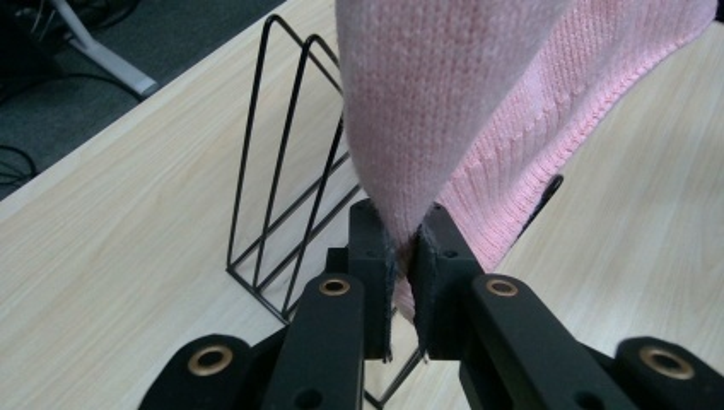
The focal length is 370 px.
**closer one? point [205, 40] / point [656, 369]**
The closer one is point [656, 369].

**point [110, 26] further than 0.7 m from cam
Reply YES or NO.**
YES

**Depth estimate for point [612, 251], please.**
Maybe 0.315 m.

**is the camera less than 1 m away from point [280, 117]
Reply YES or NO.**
YES

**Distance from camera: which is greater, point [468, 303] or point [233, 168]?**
Point [233, 168] is more distant.

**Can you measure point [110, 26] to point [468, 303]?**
I get 1.950 m.

